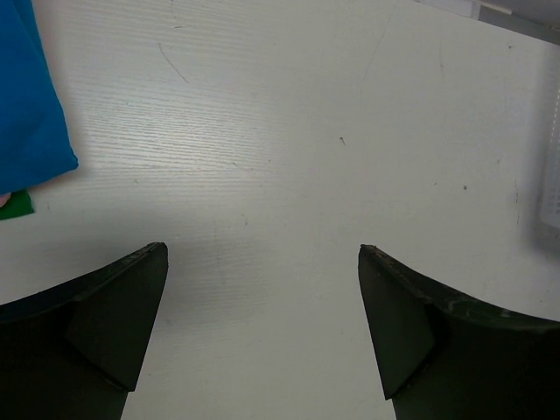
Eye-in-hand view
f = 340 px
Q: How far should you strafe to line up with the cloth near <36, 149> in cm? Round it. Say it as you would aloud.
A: Left: fifteen centimetres.
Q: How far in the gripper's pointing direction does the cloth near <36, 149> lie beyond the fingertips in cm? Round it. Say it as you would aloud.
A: Nine centimetres.
